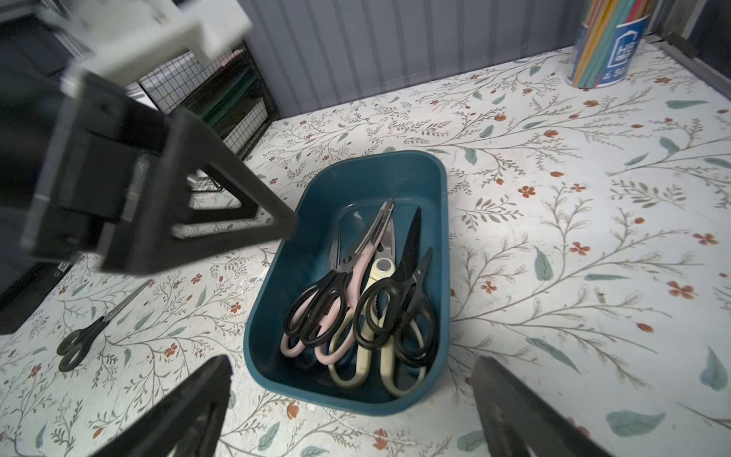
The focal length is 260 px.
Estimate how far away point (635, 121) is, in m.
0.307
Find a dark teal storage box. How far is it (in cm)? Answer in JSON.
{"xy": [346, 192], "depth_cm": 35.4}
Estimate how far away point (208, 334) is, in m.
0.316
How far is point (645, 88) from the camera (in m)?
0.335
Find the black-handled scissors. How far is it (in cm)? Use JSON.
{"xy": [74, 346], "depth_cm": 36.7}
